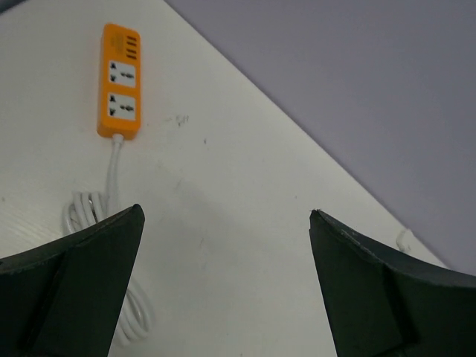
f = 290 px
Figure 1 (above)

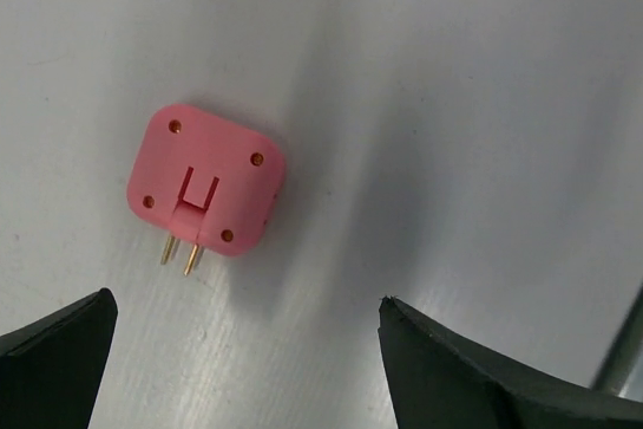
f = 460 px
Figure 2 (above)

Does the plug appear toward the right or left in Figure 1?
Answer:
left
